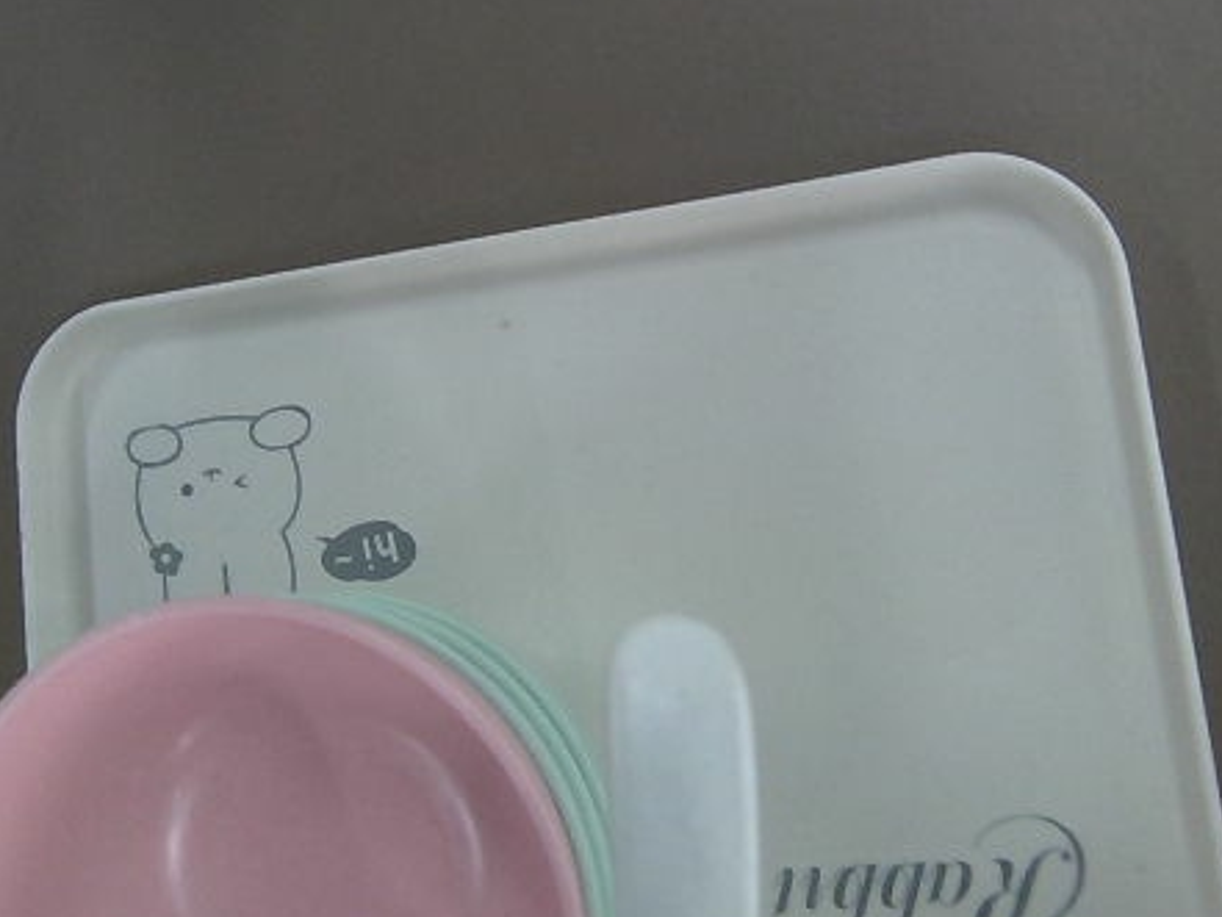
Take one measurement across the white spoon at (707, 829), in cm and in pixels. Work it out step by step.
Actual span ≈ 1.6 cm
Edges: (615, 831), (757, 828)
Span in the image = sqrt((757 - 615)^2 + (831 - 828)^2) = 142 px
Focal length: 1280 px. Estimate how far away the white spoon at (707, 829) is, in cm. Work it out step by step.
Depth = focal length * actual span / span in the image = 1280 * 1.6 / 142 = 14.4 cm
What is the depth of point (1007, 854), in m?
0.304
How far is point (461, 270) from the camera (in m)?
0.356
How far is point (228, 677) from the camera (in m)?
0.284
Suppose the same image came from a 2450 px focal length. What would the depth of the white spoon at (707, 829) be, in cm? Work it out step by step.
Depth = focal length * actual span / span in the image = 2450 * 1.6 / 142 = 27.6 cm
